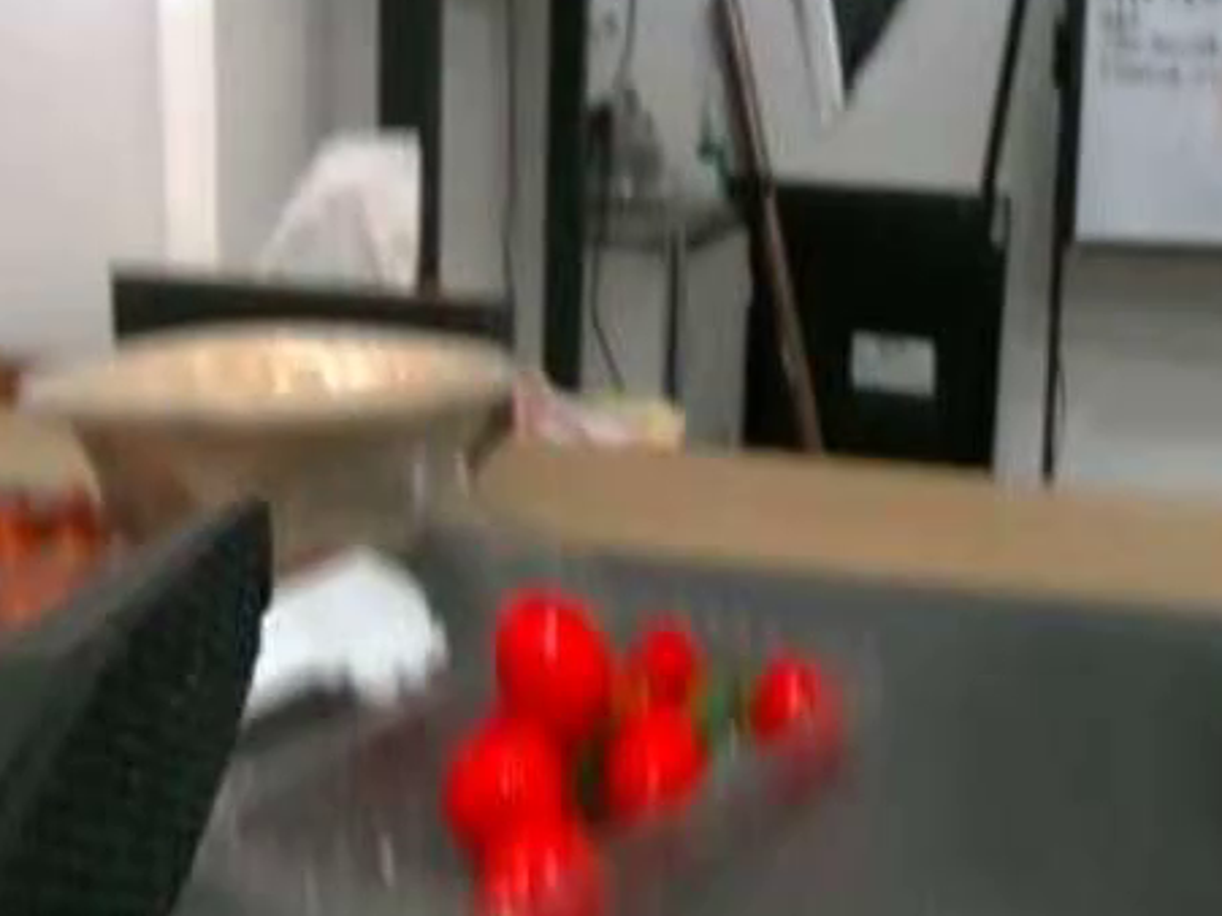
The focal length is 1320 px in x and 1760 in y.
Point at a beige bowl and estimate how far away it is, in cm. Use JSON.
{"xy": [353, 429], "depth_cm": 51.8}
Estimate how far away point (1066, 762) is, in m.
0.446
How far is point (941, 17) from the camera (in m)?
2.763
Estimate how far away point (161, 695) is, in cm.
10.0
